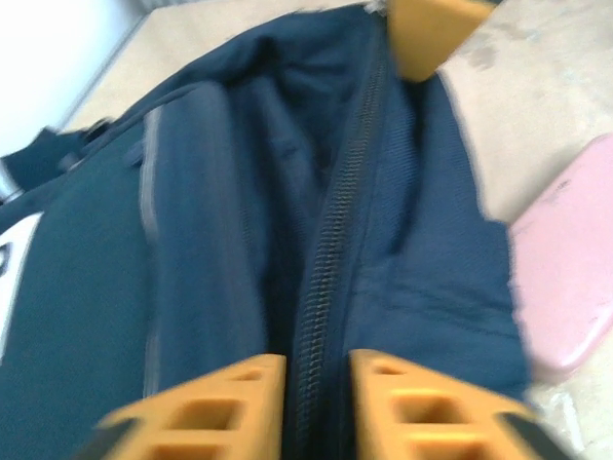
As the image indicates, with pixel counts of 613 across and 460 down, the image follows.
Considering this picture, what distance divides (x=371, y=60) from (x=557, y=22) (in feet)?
1.15

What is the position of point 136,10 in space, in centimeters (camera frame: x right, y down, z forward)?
(-29.4, -37.8, 68.1)

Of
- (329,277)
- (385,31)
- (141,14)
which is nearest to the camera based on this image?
(329,277)

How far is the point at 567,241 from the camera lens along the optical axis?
228 millimetres

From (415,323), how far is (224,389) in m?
0.05

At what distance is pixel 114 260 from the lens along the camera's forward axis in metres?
0.20

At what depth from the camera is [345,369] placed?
8.6cm

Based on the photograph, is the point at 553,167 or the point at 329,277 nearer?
the point at 329,277

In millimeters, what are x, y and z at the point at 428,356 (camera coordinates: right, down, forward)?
(31, 32, 102)

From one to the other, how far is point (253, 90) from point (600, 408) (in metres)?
0.23

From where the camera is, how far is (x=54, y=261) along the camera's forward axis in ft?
0.71

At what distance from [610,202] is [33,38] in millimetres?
649

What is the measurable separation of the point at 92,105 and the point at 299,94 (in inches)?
16.44

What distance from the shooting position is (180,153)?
18.1 cm

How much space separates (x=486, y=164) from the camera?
0.980 feet

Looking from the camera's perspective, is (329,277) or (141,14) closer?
(329,277)

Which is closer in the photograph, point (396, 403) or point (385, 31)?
point (396, 403)

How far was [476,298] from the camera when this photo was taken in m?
0.11

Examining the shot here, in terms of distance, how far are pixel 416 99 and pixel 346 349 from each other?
0.364ft

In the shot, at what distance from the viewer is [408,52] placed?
154 mm

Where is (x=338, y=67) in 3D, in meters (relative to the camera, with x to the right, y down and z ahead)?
(0.014, -0.070, 0.172)

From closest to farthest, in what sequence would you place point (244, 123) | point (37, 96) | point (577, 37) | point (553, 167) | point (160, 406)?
point (160, 406), point (244, 123), point (553, 167), point (577, 37), point (37, 96)

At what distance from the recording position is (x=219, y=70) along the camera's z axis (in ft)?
0.64
